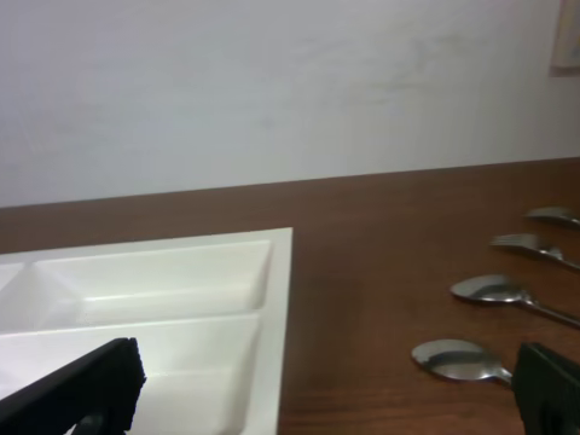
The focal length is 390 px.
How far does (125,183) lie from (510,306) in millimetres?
566

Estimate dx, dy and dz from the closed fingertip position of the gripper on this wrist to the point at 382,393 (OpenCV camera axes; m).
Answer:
(0.059, 0.092, 0.183)

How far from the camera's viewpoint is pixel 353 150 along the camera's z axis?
598 mm

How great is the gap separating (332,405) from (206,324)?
0.109 meters

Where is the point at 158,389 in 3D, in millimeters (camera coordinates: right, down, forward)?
(-99, 131, 307)

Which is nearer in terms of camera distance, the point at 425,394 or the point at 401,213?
the point at 425,394

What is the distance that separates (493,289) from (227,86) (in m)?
0.433

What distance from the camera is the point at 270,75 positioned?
0.555 meters

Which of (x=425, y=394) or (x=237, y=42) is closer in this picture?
(x=425, y=394)

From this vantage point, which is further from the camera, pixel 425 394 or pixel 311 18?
pixel 311 18

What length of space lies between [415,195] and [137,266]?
360mm

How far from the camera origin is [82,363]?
0.081 m

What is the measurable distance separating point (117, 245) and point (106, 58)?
29.9cm

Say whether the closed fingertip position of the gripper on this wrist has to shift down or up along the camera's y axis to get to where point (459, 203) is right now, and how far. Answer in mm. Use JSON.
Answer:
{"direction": "up", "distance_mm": 53}

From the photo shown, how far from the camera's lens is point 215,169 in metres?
0.622

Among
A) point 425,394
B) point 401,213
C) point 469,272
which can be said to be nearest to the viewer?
point 425,394

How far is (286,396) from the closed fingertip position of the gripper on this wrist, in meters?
0.215

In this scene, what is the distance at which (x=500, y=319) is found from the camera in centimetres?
31.9

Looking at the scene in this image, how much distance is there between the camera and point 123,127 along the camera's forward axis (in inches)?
23.63

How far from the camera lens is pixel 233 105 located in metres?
0.577

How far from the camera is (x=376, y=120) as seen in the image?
57.6 centimetres

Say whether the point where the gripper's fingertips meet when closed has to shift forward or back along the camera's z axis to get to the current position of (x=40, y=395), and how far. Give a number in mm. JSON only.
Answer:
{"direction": "back", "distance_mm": 26}

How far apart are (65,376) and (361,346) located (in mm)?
273

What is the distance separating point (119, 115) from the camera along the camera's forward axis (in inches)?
23.31

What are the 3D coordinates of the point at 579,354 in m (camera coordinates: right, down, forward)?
(0.220, 0.105, 0.278)

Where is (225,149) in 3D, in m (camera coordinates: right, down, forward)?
(-0.096, -0.104, 0.607)

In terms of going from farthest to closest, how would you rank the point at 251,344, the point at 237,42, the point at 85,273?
the point at 237,42
the point at 85,273
the point at 251,344
